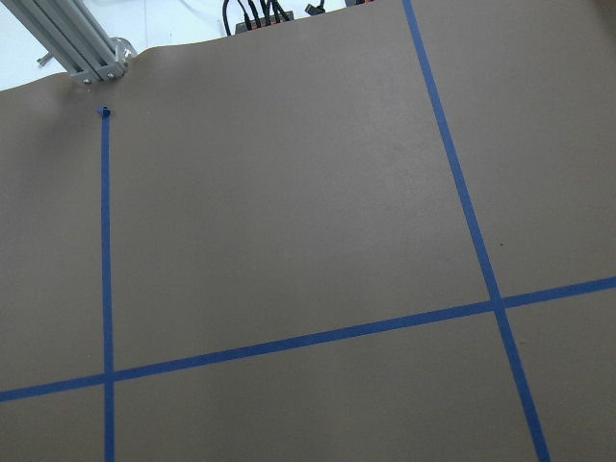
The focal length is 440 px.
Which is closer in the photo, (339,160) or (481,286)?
(481,286)

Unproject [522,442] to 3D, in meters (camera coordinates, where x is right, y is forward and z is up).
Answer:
(0.185, 0.386, -0.185)

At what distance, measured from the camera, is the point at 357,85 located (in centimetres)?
53.1

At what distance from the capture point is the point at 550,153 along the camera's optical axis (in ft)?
1.54

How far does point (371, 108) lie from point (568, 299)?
11.31 inches

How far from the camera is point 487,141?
0.48 metres

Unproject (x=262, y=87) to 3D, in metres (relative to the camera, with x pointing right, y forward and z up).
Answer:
(-0.058, 0.548, 0.176)

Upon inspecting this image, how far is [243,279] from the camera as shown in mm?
470

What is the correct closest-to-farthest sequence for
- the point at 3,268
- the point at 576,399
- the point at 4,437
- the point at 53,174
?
the point at 576,399 < the point at 4,437 < the point at 3,268 < the point at 53,174

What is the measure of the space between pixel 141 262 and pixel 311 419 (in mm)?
248

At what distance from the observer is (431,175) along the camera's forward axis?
48.0 cm

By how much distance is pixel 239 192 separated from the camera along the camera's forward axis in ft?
1.66

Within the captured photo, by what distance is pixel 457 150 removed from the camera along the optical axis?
485 millimetres

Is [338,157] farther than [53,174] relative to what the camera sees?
No

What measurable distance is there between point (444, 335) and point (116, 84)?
19.80 inches

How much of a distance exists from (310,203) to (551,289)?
25.4 centimetres

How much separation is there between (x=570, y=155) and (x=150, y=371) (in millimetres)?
488

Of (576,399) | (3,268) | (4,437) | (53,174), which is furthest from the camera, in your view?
(53,174)

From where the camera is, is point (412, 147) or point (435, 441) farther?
point (412, 147)

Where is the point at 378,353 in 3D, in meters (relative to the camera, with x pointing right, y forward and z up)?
(0.067, 0.427, -0.119)

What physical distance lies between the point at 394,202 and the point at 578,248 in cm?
18.4

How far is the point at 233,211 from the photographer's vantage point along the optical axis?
498mm

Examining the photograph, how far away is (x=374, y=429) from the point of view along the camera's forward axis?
0.41 m
